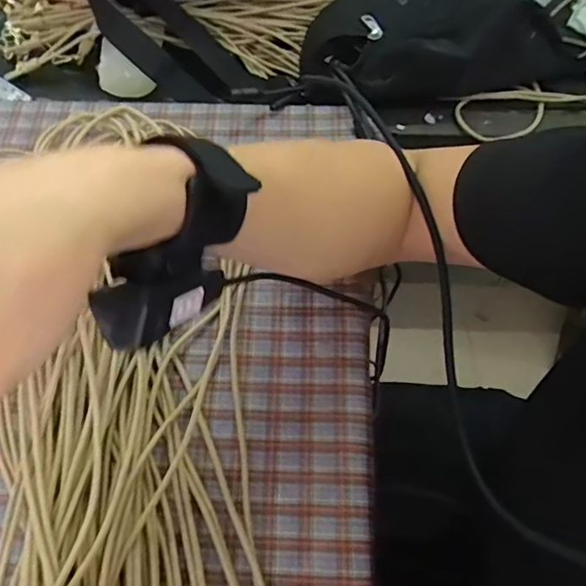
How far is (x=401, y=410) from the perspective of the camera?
532 mm

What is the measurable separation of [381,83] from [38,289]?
0.467 meters

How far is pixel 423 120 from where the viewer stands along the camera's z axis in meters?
0.565

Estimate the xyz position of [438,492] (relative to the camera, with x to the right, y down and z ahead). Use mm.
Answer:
(125, 171, 466)

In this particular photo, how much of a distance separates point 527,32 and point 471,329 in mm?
774

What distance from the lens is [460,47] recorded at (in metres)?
0.542

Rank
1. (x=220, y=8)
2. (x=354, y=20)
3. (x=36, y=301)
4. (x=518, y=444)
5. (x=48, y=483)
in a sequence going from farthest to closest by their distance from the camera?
(x=220, y=8)
(x=354, y=20)
(x=518, y=444)
(x=48, y=483)
(x=36, y=301)

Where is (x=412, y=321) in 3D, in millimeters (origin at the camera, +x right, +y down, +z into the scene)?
(282, 68, 1280)

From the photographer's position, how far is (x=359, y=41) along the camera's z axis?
530 millimetres

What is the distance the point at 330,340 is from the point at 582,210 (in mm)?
186

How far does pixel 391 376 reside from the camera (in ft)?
4.377

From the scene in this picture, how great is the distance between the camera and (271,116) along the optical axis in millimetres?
499

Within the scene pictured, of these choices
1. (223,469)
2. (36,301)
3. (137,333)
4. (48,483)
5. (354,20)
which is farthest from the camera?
(354,20)

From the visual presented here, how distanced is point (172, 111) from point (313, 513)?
375mm

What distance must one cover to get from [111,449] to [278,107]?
0.337 meters

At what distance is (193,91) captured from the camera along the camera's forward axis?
0.548 m

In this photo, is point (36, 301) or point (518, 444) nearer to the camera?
point (36, 301)

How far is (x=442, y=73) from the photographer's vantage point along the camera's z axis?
54.5 centimetres

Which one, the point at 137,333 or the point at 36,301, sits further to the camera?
the point at 137,333

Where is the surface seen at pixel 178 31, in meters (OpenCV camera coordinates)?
(-0.120, -0.276, 0.555)

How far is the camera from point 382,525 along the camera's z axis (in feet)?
1.647

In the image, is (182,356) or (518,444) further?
(518,444)

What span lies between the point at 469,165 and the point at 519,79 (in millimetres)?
318
